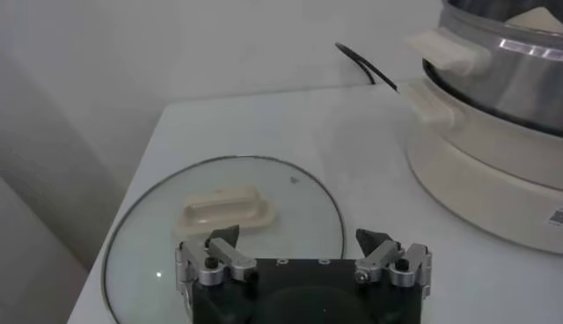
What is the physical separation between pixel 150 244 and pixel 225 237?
0.188 m

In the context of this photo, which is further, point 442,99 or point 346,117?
point 346,117

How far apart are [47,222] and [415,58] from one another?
994mm

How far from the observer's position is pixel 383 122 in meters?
0.523

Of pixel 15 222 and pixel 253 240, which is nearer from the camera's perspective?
pixel 253 240

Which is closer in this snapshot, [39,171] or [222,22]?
[222,22]

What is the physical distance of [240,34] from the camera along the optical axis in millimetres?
542

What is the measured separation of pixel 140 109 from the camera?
0.606 m

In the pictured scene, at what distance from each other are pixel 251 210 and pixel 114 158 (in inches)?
19.57

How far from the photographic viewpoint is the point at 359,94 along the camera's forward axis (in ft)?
1.988

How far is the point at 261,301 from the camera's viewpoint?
13.2 cm

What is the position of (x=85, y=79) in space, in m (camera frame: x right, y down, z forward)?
(-0.381, -0.161, 0.553)

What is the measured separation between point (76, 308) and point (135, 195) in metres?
0.151

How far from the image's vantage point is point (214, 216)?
0.321 meters

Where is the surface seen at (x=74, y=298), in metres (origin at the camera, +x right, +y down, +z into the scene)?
(-0.472, 0.306, 0.648)

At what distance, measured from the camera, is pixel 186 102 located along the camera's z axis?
0.604 m

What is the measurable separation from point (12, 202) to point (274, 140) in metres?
0.500

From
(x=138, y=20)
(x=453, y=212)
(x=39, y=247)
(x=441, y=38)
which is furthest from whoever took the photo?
(x=39, y=247)

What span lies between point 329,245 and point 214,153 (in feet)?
0.796

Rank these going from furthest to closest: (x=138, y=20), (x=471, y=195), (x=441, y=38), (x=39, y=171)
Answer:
(x=39, y=171) > (x=138, y=20) > (x=471, y=195) > (x=441, y=38)

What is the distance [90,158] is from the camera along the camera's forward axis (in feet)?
2.158

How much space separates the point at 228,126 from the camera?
532mm

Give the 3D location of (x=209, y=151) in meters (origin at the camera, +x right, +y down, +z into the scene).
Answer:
(-0.120, -0.019, 0.476)
